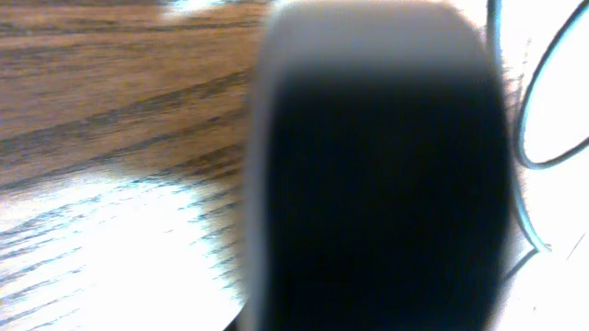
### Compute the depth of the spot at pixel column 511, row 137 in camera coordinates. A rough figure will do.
0.17 meters.

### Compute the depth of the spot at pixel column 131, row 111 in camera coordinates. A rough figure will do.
0.08 meters.

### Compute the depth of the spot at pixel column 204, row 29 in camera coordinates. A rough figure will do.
0.08 meters.

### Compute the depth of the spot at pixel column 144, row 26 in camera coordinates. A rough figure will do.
0.07 meters.

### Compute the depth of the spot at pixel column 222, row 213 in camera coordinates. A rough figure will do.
0.11 meters.

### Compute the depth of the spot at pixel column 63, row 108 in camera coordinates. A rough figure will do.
0.07 meters.

